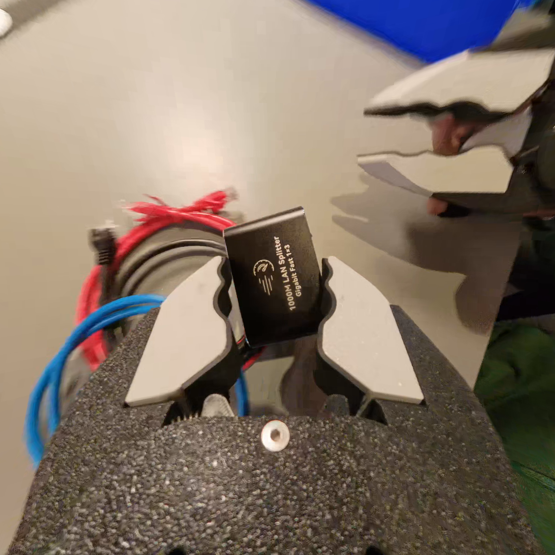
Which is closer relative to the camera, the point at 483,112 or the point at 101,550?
the point at 101,550

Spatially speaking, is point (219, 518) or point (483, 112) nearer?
point (219, 518)

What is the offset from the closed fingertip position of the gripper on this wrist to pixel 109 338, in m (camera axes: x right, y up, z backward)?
(-0.116, -0.052, -0.019)

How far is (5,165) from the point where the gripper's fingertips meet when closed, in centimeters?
26.7

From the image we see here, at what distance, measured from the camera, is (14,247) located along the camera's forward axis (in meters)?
0.189

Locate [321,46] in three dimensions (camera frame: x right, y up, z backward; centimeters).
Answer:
(5.4, 28.6, -28.8)

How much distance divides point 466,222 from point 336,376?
0.807ft

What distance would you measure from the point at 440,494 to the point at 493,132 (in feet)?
0.853

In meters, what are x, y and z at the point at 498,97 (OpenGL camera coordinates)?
(0.125, 0.102, -0.132)

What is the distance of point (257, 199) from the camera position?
0.219 metres

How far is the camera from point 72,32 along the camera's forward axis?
26.2 centimetres

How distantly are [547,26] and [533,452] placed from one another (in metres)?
0.328

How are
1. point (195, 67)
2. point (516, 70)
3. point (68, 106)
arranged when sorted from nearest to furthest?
point (516, 70) → point (68, 106) → point (195, 67)

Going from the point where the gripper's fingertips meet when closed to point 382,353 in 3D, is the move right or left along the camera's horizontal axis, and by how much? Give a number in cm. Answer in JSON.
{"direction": "right", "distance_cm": 3.3}

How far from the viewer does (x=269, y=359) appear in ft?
0.587

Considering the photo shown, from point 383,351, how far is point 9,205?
11.89 inches

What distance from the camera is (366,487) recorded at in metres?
0.043

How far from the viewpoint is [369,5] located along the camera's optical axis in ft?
0.919

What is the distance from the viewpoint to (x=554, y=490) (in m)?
0.200

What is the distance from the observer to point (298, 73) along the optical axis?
0.890ft

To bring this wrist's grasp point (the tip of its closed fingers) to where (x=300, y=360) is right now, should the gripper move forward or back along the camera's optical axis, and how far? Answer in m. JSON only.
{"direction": "forward", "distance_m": 0.037}

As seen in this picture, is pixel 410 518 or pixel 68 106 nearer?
pixel 410 518

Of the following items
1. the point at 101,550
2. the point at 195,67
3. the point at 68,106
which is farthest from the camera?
the point at 195,67

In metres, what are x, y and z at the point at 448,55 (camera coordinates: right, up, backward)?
(0.203, 0.263, -0.276)

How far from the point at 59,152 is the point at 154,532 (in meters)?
0.301

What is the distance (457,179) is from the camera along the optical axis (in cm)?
14.8

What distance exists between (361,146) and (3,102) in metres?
0.359
